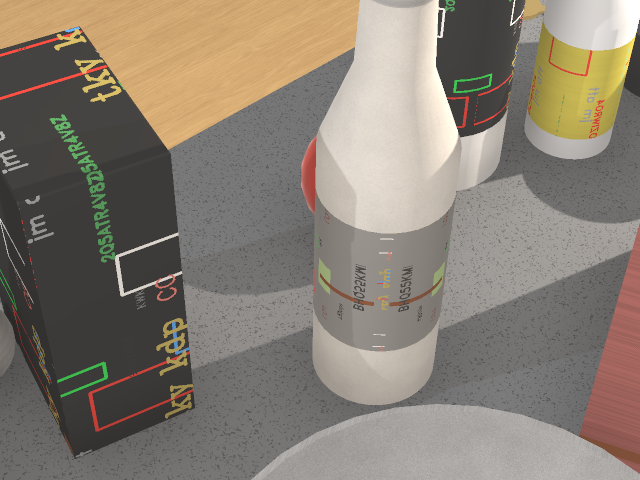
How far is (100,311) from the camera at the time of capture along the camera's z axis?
0.49 metres

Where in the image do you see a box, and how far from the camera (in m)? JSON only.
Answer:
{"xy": [89, 244], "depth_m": 0.465}

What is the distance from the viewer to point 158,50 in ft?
6.79

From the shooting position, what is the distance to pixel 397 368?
555 millimetres

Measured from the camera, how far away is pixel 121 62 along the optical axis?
2043mm

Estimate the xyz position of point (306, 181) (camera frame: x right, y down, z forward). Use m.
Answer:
(-0.007, -0.030, 0.625)

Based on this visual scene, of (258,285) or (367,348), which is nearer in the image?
(367,348)

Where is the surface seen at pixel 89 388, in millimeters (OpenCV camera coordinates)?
(-100, 64, 520)

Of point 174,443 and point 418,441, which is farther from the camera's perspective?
point 174,443

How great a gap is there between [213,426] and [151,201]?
5.53 inches

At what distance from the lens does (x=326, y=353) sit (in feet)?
1.85

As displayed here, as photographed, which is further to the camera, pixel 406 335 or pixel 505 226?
pixel 505 226

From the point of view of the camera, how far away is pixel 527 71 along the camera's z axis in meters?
0.76

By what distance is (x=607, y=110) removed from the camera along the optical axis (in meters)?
0.68

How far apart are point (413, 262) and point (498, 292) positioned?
0.431 feet

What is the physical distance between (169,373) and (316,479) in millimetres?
97

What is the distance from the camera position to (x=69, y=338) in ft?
1.62

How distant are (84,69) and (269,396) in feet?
0.60
